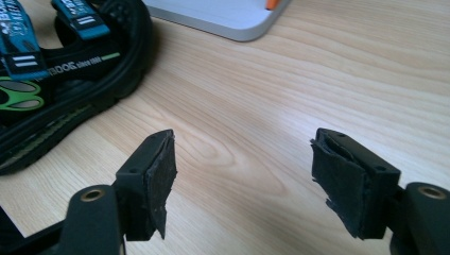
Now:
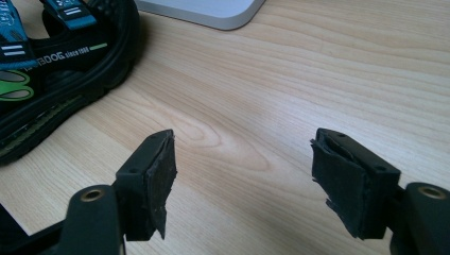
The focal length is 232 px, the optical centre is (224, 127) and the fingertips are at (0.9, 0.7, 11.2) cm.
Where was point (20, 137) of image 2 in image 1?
[28, 146]
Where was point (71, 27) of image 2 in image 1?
[84, 36]
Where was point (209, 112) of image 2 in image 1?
[222, 128]
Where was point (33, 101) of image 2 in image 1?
[43, 111]
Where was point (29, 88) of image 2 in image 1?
[39, 98]
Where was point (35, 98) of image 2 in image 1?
[44, 107]
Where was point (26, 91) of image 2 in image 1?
[36, 101]
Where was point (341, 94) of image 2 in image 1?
[360, 115]
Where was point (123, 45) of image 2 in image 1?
[135, 54]
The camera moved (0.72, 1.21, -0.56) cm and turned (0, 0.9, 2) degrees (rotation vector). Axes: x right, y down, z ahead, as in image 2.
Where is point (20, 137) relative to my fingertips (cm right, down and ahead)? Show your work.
In image 1: (28, 146)
Lens distortion: small
Without the rotation = (28, 146) rotated by (0, -0.9, -2) degrees = (22, 153)
Parallax in y = 153 - 137 = 16 px
Pixels from centre = 153 - 127 = 26 px
Depth = (focal length * move down - pixels from centre * move ahead) / parallax = (232 * 1.21 - 26 * (-0.56)) / 16 = (280.72 - (-14.56)) / 16 = 295.28 / 16 = 18.5 cm
Right of the camera ~ -16.5 cm
Down from the camera ~ 0.8 cm
Offset = (right, down, depth) - fingertips = (-16.5, 0.8, 18.5) - (0.9, 0.7, 11.2) = (-17.4, 0.1, 7.3) cm
If I closed now, would that point be between the fingertips? no
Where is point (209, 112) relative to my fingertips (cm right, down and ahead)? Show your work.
In image 1: (222, 128)
Lens distortion: small
Without the rotation = (222, 128) rotated by (0, -0.9, -2) degrees = (218, 128)
Parallax in y = 128 - 112 = 16 px
Pixels from centre = 128 - 127 = 1 px
Depth = (focal length * move down - pixels from centre * move ahead) / parallax = (232 * 1.21 - 1 * (-0.56)) / 16 = (280.72 - (-0.56)) / 16 = 281.28 / 16 = 17.6 cm
Right of the camera = (x - centre x) * depth / focal length = (209 - 224) * 17.6 / 232 = -1.1 cm
Down from the camera = (y - centre y) * depth / focal length = (112 - 127) * 17.6 / 232 = -1.1 cm
Offset = (right, down, depth) - fingertips = (-1.1, -1.1, 17.6) - (0.9, 0.7, 11.2) = (-2.0, -1.8, 6.4) cm
If I closed now, would that point be between the fingertips? no
